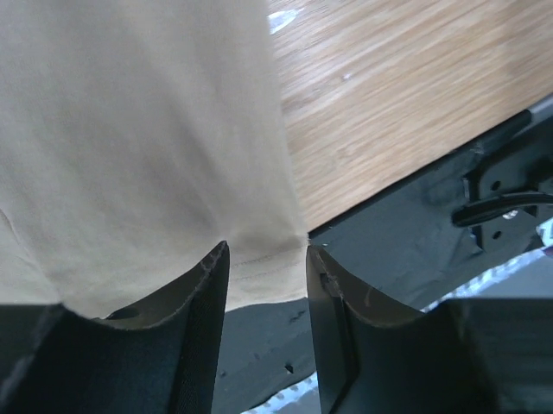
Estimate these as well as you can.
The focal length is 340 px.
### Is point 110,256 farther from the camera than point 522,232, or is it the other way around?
The farther one is point 522,232.

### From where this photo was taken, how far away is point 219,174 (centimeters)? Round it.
Approximately 14 centimetres.

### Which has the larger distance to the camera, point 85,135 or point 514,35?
Point 514,35, it's more distant.

